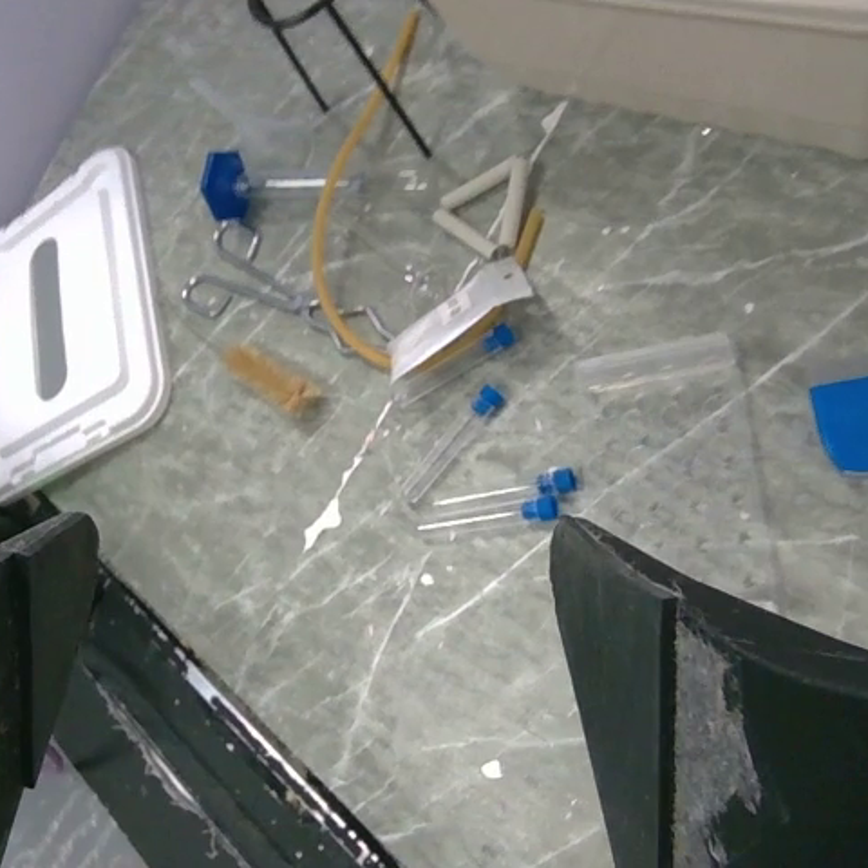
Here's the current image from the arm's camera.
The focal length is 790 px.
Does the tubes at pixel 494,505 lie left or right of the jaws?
right
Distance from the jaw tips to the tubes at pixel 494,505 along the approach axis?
17.4 cm
